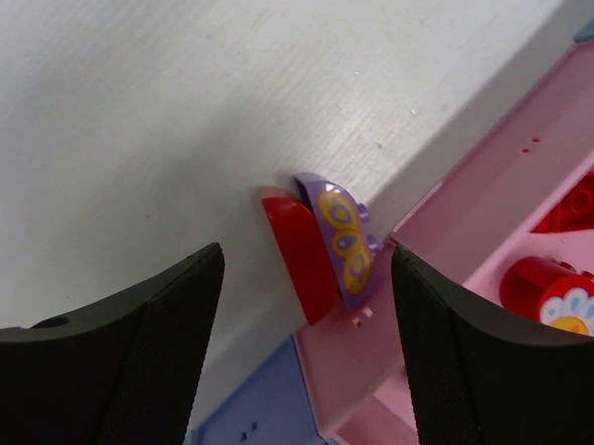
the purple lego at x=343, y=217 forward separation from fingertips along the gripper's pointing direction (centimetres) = 2.6
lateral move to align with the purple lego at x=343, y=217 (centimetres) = right: 1.6
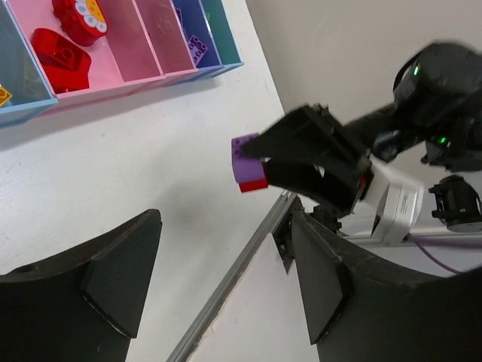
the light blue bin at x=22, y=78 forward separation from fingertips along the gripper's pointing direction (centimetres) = 16.3
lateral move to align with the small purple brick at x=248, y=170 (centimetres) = right: 1.9
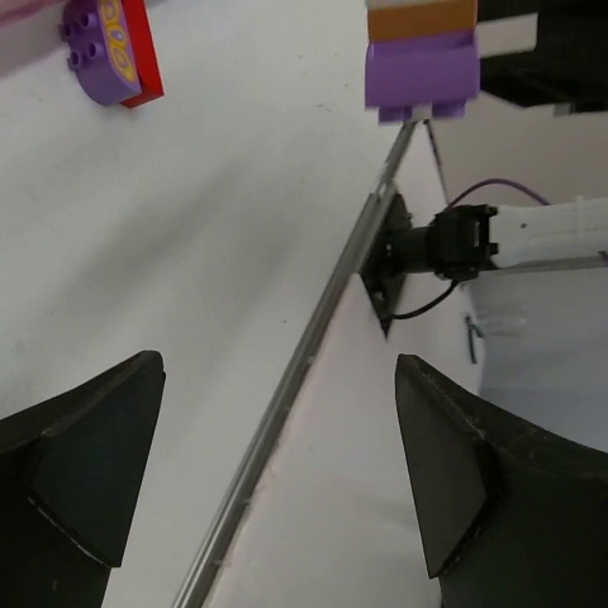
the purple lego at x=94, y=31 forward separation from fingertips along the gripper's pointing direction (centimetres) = 21.5
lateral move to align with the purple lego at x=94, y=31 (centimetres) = left: 10.9
